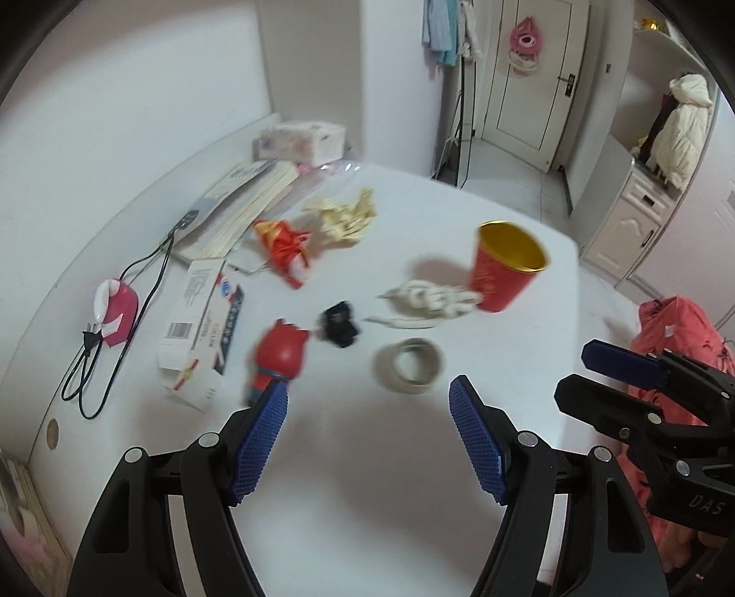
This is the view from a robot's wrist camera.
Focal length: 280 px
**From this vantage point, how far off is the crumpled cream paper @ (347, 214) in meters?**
By my estimate, the crumpled cream paper @ (347, 214) is 0.315 m from the camera.

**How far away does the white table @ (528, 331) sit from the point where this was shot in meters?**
In this image, the depth of the white table @ (528, 331) is roughly 0.273 m.

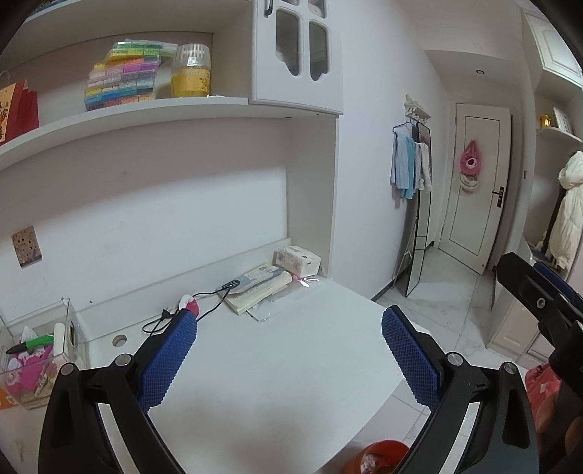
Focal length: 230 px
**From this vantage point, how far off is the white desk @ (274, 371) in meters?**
By my estimate, the white desk @ (274, 371) is 0.444 m from the camera.

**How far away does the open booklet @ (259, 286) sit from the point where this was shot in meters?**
In this image, the depth of the open booklet @ (259, 286) is roughly 0.676 m.

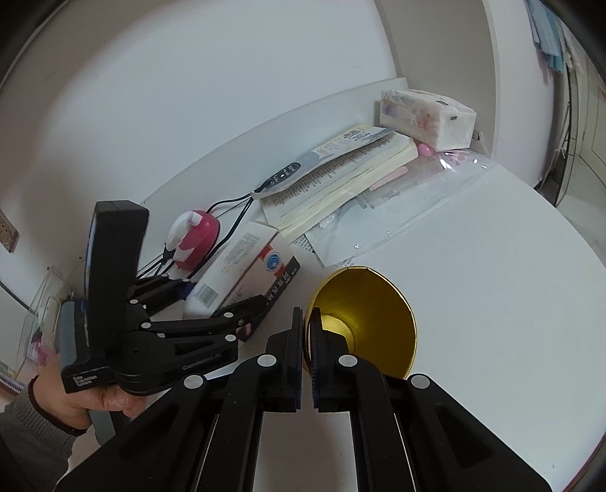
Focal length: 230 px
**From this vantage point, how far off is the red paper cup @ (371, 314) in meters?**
By my estimate, the red paper cup @ (371, 314) is 0.152 m from the camera.

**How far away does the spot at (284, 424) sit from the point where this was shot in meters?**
In this image, the depth of the spot at (284, 424) is roughly 0.160 m.

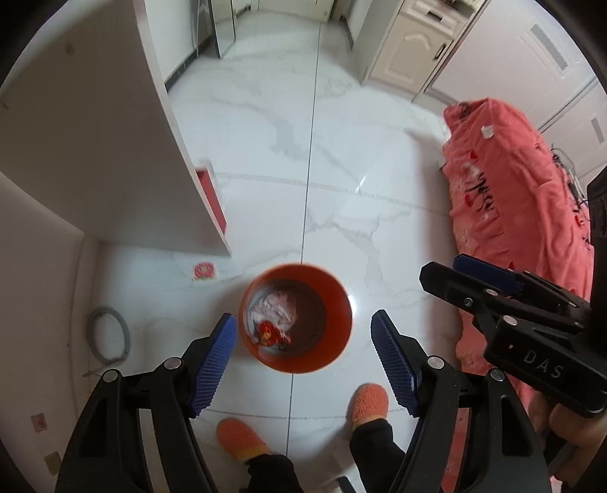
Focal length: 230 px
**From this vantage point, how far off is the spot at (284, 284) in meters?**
By my estimate, the spot at (284, 284) is 0.661 m from the camera.

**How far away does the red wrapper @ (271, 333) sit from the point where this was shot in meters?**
In this image, the depth of the red wrapper @ (271, 333) is roughly 0.608 m.

